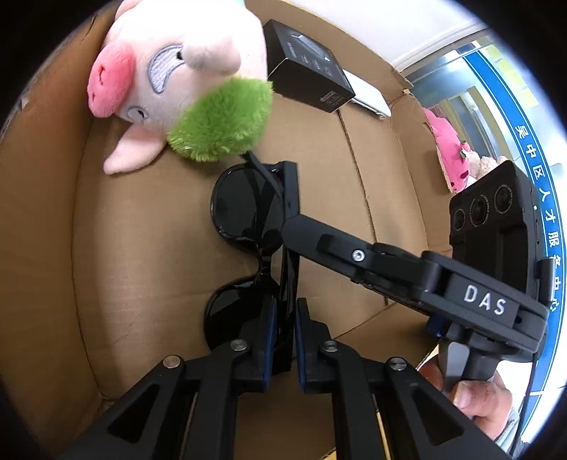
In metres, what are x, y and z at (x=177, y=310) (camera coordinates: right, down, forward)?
(-0.062, 0.038, 0.111)

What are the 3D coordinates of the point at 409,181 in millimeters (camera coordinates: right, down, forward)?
(209, -105, 310)

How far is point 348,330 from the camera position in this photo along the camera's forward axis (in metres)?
0.178

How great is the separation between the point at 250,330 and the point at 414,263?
0.073m

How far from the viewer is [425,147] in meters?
0.287

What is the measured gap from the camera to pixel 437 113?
612 mm

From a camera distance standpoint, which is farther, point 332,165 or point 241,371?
point 332,165

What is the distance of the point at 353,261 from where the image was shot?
0.094 m

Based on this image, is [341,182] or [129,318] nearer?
[129,318]

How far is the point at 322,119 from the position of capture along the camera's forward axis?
0.212m

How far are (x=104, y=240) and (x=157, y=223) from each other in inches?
1.41

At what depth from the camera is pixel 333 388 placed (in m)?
0.063

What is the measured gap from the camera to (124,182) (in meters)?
0.102

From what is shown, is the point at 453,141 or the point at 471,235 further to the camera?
the point at 453,141

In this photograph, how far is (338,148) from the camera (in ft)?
0.705

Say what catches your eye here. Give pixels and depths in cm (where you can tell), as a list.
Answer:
- plush pig [170, 70]
- black carton [308, 81]: 16.8 cm
- cardboard box [142, 247]: 10.5 cm
- pink plush [450, 156]: 34.7 cm

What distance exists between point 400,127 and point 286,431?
1.444 ft

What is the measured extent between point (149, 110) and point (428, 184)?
1.240 ft
